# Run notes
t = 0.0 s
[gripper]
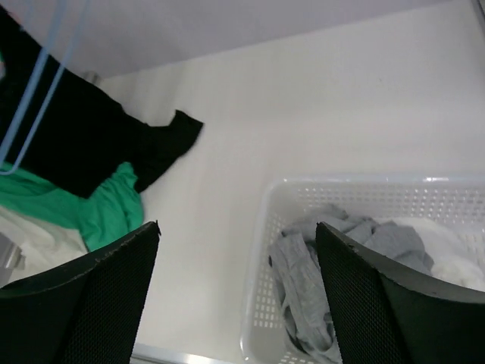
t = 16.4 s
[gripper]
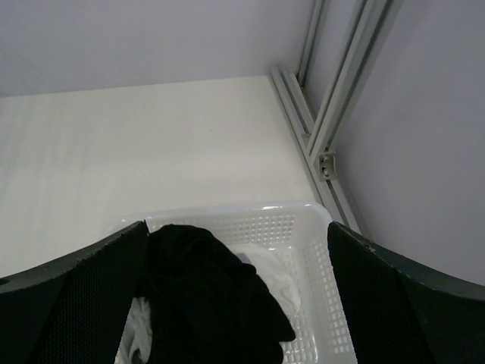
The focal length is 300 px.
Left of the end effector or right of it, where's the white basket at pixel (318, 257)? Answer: right
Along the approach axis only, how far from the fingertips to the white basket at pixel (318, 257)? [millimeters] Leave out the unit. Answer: 132
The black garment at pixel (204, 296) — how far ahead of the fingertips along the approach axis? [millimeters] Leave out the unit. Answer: 39
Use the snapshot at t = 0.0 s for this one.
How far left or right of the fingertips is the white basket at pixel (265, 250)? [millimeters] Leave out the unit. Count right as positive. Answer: +37
